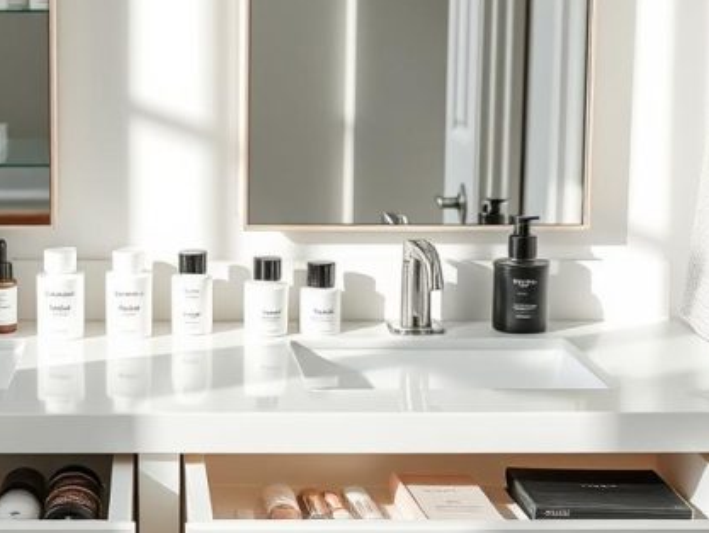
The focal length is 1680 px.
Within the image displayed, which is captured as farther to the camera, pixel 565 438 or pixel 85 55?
pixel 85 55

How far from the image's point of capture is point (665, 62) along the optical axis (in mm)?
2584

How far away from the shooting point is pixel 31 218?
2.49m

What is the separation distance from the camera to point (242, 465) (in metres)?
2.36

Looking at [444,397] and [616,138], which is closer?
[444,397]

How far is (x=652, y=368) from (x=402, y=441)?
0.44 metres

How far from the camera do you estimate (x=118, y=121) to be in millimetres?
2508

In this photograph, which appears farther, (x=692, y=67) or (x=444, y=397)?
(x=692, y=67)

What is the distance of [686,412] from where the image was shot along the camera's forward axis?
207 centimetres

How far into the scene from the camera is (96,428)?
6.46 ft

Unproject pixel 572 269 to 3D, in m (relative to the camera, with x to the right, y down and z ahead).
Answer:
(0.33, 0.01, 2.60)

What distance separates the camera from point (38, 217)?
249cm

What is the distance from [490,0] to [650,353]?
0.57m

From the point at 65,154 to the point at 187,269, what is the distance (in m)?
0.28

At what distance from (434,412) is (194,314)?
502mm

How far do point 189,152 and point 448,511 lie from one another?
2.40 feet

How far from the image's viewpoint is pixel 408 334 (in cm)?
245

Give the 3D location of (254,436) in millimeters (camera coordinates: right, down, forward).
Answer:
(-119, 202, 1998)

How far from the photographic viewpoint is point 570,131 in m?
2.57

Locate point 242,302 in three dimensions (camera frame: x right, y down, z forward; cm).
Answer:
(-17, 5, 257)

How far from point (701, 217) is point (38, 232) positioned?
3.17 feet
